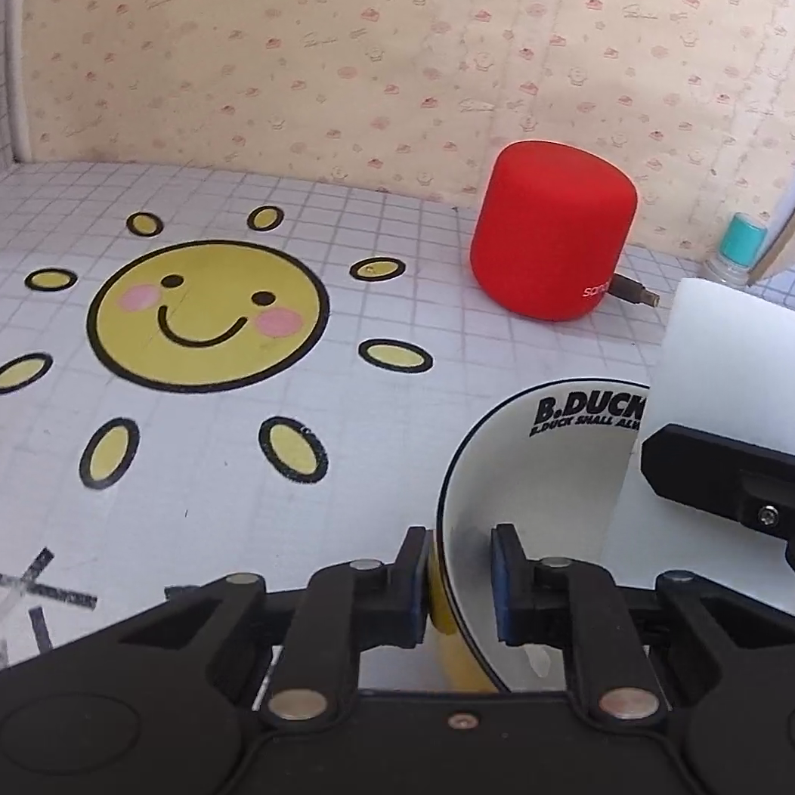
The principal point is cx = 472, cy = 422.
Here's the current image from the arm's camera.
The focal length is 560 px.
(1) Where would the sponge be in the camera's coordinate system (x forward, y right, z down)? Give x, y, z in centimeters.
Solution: (12.2, 7.3, -0.1)
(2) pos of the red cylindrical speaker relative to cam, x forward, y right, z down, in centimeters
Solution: (26.0, 4.4, -8.5)
